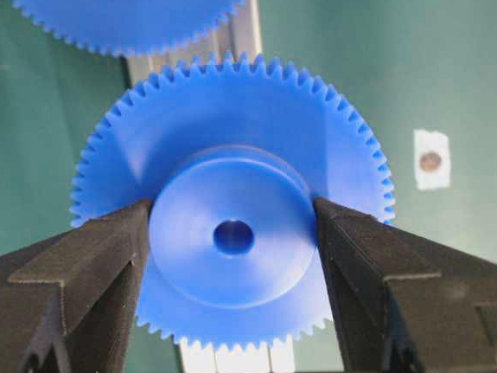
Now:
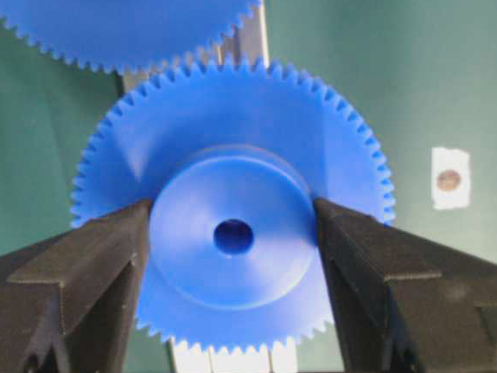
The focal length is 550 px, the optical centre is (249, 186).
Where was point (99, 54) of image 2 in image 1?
[107, 39]
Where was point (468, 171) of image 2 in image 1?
[448, 153]
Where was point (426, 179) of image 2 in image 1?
[409, 160]
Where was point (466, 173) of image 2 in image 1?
[446, 155]
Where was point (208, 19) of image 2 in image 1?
[204, 7]
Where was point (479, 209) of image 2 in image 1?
[459, 189]
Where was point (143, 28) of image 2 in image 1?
[146, 16]
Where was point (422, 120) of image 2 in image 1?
[404, 105]
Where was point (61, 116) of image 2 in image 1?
[71, 101]
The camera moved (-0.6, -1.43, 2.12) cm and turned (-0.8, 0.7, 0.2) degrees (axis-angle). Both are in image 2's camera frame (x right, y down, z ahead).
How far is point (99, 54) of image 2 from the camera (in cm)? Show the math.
Same point in image 1: (107, 39)
Lens distortion: small
With the camera's turn undone = (107, 39) rotated by (0.8, -0.7, -0.2) degrees = (99, 31)
Parallax in y = 31 − 54 = -23 px
Pixels from centre = 31 − 186 = -155 px
Depth = (focal length × move down − pixels from centre × move ahead) ÷ parallax = (550 × (-1.43) − (-155) × 2.12) ÷ (-23) = (-786.5 − (-328.6)) ÷ (-23) = -457.9 ÷ (-23) = 19.9 cm
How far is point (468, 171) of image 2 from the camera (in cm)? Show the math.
Same point in image 1: (448, 153)
Lens distortion: small
With the camera's turn undone = (448, 153) rotated by (0.8, -0.7, -0.2) degrees = (440, 145)
Parallax in x = 440 − 468 = -28 px
Pixels from centre = 440 − 249 = 191 px
Depth = (focal length × move right − pixels from centre × move ahead) ÷ parallax = (550 × (-0.6) − 191 × 2.12) ÷ (-28) = (-330 − 404.92) ÷ (-28) = -734.92 ÷ (-28) = 26.2 cm
